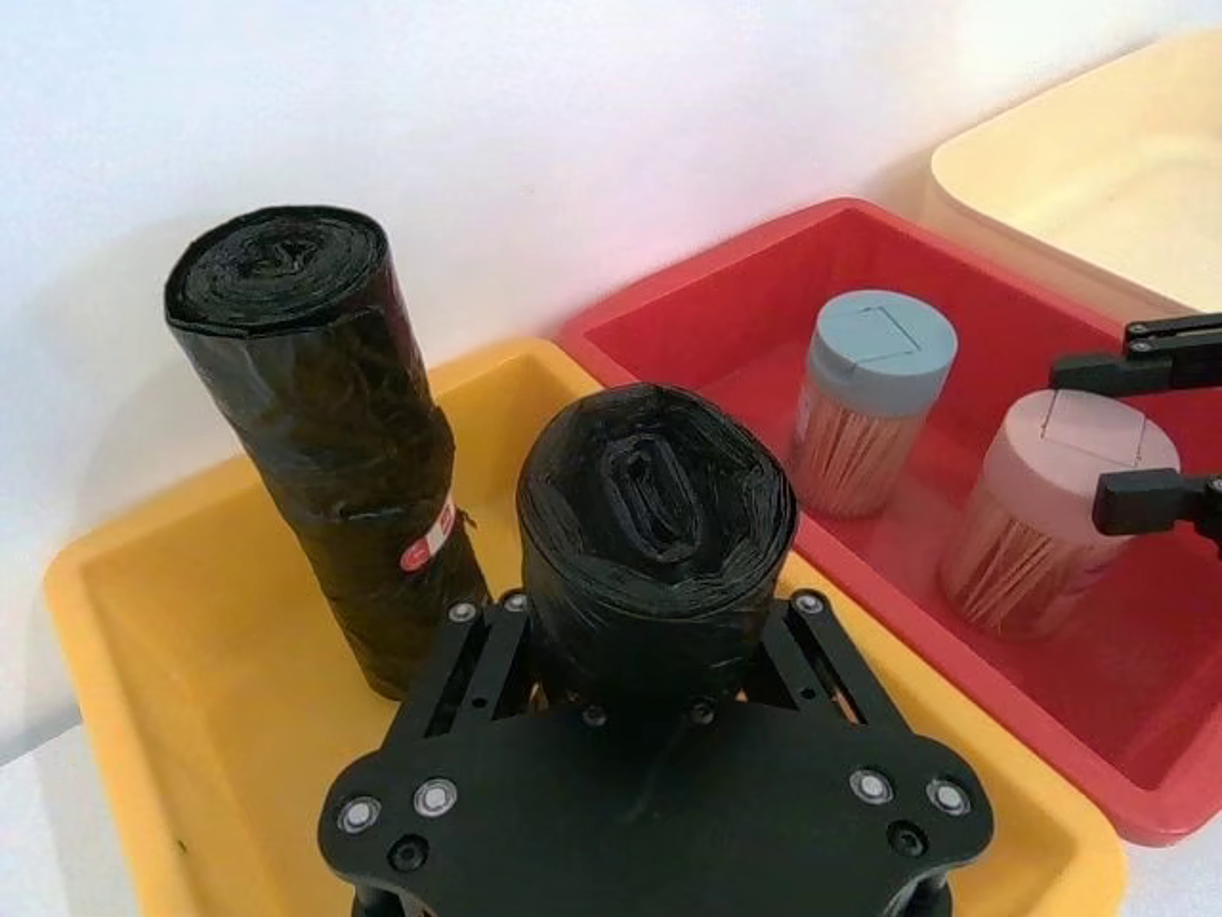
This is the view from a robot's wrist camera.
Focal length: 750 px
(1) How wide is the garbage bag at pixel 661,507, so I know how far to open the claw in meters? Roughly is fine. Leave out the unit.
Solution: 0.04
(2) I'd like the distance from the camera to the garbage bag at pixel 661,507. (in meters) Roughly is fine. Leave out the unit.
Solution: 0.11
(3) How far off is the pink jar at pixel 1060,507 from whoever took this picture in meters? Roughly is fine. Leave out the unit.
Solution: 0.23
